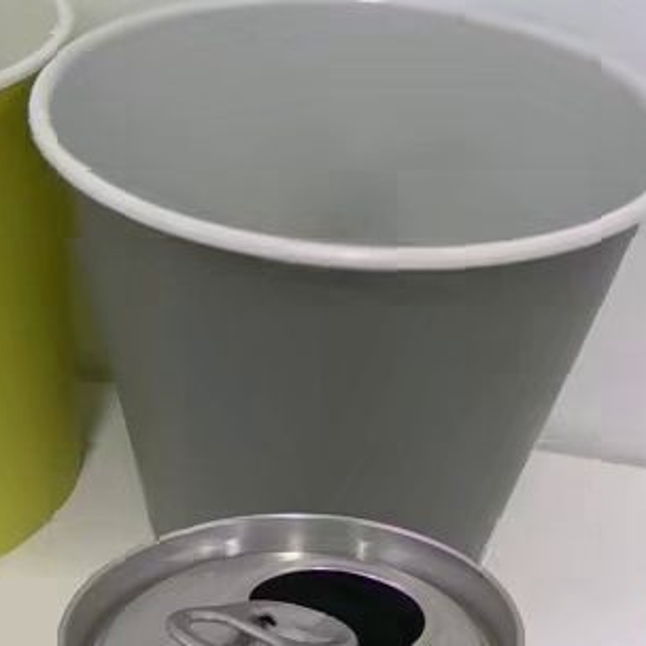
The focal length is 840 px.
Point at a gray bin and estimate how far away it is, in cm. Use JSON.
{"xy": [279, 251], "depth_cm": 19.8}
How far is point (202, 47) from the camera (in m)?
0.33
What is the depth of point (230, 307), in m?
0.22
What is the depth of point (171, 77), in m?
0.33
